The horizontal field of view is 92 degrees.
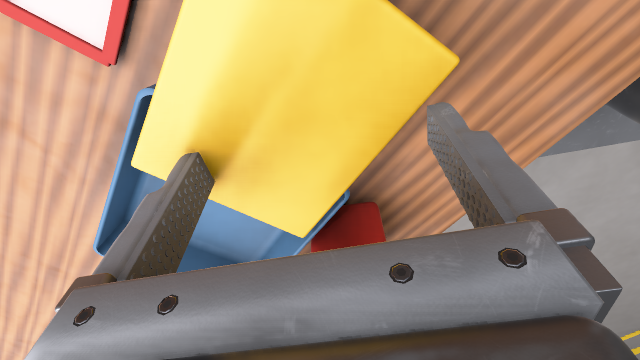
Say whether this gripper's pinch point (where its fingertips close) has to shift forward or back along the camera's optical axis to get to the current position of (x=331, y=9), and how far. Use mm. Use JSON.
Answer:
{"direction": "back", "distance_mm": 37}

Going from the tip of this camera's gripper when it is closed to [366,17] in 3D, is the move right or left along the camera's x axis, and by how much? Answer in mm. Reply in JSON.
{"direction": "right", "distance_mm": 22}

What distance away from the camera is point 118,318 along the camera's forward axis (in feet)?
0.22

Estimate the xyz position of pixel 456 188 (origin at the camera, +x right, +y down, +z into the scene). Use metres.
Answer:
(0.051, 0.003, 0.116)

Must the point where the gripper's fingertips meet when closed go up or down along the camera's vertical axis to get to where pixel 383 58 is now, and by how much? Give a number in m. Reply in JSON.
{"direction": "up", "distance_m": 0.033}

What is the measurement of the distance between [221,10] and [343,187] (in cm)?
9.9

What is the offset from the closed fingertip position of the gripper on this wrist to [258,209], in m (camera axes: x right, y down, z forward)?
(-0.031, 0.033, 0.025)

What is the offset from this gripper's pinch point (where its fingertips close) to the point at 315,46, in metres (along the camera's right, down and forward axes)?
(0.002, -0.037, -0.029)

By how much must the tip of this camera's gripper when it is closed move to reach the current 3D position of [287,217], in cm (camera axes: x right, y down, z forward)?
(-1.5, 3.8, 2.9)

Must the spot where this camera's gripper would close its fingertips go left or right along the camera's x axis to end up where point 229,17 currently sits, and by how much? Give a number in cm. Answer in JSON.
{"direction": "left", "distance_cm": 3.1}

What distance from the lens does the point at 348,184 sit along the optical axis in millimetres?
168

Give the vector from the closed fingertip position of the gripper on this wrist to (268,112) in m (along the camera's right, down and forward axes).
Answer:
(-0.020, -0.014, -0.011)

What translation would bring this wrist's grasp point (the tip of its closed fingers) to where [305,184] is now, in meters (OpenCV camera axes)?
(-0.004, 0.019, 0.014)

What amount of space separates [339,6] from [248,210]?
114 mm

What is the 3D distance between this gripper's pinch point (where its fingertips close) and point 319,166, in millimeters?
12

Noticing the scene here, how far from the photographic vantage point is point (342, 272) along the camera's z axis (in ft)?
0.21

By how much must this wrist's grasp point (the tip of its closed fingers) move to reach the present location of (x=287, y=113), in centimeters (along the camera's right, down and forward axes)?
(-1.1, -1.4, -1.1)

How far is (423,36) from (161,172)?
14.0 centimetres

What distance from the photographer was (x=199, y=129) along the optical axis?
0.484ft

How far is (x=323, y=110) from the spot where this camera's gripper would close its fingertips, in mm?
20
